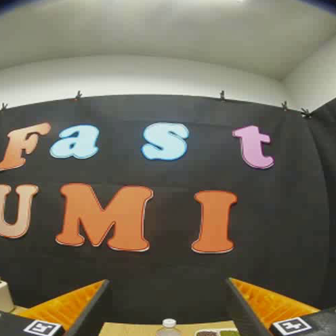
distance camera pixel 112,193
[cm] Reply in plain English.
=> Pixel 112,193 appears at a camera distance of 76.3 cm.
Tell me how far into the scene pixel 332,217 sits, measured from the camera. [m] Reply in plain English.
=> In camera coordinates, pixel 332,217 has a depth of 0.797 m.
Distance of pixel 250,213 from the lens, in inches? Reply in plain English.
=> Pixel 250,213 is at a depth of 30.3 in.
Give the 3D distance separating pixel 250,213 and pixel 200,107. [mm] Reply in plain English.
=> The Euclidean distance from pixel 250,213 to pixel 200,107 measures 563 mm.
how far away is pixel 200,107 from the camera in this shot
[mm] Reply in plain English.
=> The depth of pixel 200,107 is 968 mm.
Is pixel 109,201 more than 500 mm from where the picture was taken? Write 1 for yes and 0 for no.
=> 1
